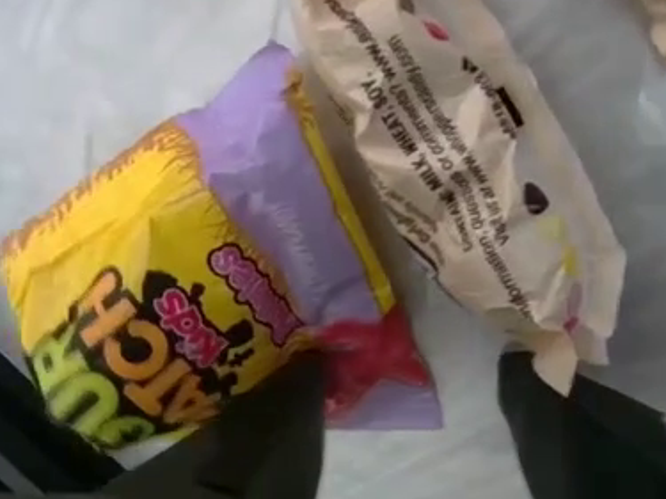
In the wrist camera view, aligning the jaws with the packet located at column 478, row 178 takes a move of 0 centimeters to the right and 4 centimeters up.
The depth of the packet located at column 478, row 178 is 8 centimeters.
